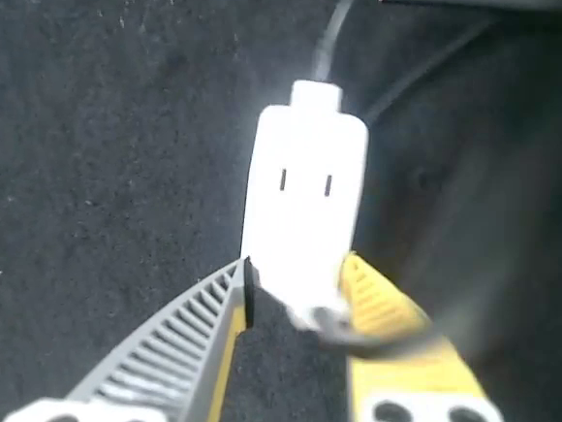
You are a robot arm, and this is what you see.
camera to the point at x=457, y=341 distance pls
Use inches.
Along the camera's viewing axis, the point at x=457, y=341 is 5.2 in out.
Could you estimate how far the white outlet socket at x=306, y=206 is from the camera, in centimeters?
The white outlet socket at x=306, y=206 lies at roughly 11.2 cm from the camera.
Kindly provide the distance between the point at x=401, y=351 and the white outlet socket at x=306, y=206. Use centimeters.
From the point at x=401, y=351 to the white outlet socket at x=306, y=206 it is 4.2 cm.
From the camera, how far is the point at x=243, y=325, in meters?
Looking through the camera, the point at x=243, y=325 is about 0.115 m away.
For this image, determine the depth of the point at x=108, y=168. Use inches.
Measured from the camera, the point at x=108, y=168 is 6.1 in away.
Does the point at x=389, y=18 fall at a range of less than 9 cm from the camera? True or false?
False
